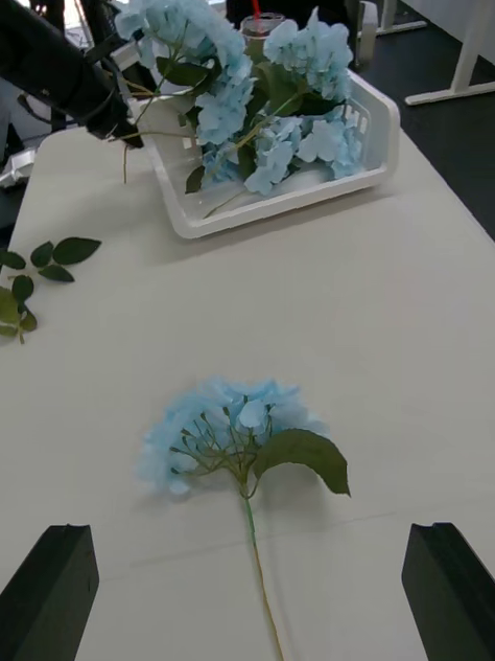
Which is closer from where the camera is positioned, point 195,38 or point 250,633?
point 250,633

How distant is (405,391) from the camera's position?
0.451 m

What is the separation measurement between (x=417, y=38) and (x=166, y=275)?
3.386 m

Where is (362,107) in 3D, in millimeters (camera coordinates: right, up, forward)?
(182, 353, 649)

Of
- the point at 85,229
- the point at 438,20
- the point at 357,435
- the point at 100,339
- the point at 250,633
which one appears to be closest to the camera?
the point at 250,633

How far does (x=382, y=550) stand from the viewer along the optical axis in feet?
1.175

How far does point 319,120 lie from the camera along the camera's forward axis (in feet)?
2.102

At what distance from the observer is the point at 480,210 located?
5.782 ft

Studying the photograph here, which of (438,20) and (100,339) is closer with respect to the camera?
(100,339)

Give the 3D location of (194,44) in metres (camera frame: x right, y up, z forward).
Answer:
(-0.071, 0.385, 0.549)

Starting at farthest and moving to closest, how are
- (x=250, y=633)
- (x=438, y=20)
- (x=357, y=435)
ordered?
(x=438, y=20) → (x=357, y=435) → (x=250, y=633)

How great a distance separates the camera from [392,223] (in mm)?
622

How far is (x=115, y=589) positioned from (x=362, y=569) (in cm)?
21.7

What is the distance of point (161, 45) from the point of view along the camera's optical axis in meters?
0.552

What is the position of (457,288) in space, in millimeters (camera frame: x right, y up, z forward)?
(273, 55, 535)

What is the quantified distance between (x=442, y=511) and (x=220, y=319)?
0.322 m

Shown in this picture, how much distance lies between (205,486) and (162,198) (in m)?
0.507

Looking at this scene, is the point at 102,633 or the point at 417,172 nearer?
the point at 102,633

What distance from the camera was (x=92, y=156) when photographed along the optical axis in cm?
82.7

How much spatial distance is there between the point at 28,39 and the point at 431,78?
278.3cm

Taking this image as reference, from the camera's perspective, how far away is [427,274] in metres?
0.553

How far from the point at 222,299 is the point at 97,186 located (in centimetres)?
38.9

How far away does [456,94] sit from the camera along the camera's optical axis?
2.377 metres
